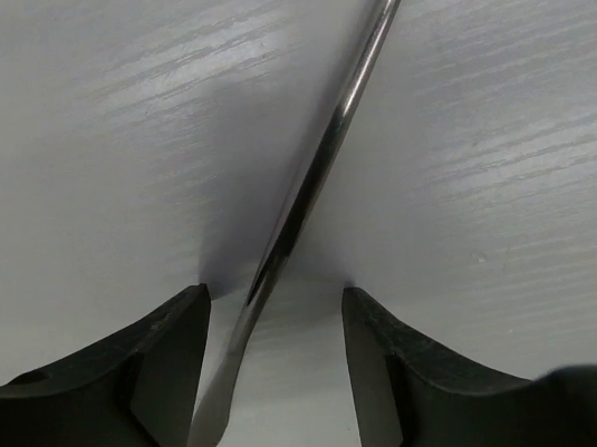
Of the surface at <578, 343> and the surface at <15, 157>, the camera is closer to the surface at <15, 157>.
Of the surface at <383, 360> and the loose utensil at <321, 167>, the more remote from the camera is the loose utensil at <321, 167>.
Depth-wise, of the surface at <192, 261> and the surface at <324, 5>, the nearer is the surface at <324, 5>.
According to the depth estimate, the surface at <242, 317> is 0.155 meters from the camera.
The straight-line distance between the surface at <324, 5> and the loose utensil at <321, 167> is 0.042 meters.
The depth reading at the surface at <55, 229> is 0.142 meters.
